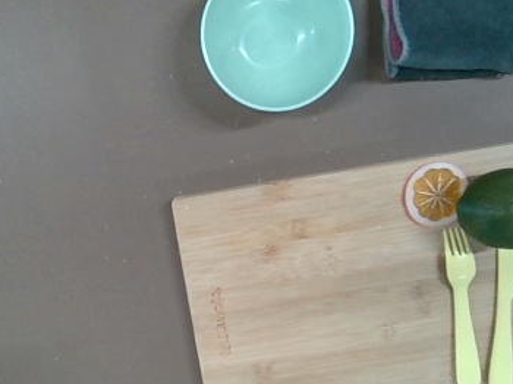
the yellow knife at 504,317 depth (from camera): 51.6 cm
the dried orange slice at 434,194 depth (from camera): 49.5 cm
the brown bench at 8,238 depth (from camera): 53.4 cm
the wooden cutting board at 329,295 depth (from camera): 52.0 cm
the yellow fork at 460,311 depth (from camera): 51.6 cm
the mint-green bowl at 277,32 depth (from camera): 48.0 cm
